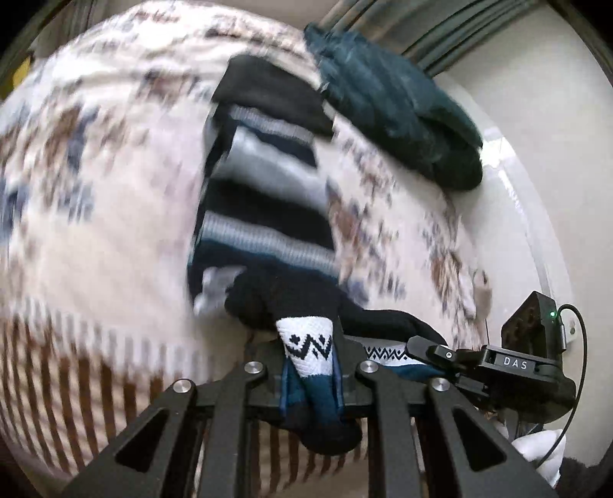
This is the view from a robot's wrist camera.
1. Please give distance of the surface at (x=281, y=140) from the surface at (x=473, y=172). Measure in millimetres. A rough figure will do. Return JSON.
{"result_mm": 952}
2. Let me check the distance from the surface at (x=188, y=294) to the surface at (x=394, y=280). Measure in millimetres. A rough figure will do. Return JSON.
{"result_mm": 402}
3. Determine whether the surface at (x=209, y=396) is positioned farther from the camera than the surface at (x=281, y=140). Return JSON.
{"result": false}
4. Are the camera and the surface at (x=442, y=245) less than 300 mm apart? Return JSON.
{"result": false}
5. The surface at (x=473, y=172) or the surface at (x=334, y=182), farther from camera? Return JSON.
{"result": "surface at (x=473, y=172)"}
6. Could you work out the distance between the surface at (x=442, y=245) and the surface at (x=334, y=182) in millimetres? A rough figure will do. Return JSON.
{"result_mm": 477}
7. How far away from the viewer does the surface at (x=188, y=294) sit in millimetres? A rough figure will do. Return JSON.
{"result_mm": 255}
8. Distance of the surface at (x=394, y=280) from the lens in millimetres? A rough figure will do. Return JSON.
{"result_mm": 488}
